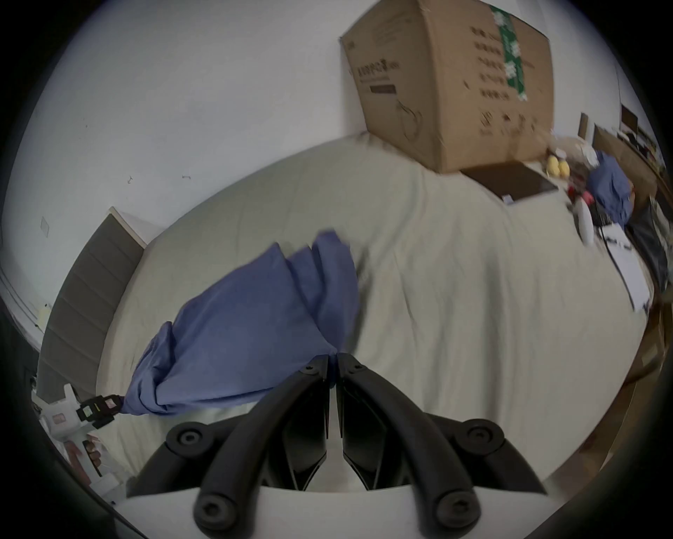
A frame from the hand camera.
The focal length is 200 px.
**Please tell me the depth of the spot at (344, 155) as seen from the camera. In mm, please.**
605 millimetres from the camera.

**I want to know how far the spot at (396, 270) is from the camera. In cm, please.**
The spot at (396, 270) sits about 27.7 centimetres away.

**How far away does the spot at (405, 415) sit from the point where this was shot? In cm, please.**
Somewhere near 5.3 centimetres.

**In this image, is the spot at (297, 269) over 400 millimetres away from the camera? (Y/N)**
N

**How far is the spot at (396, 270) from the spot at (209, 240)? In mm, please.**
About 510 millimetres, straight-line.

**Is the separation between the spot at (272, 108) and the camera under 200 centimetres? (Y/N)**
Y

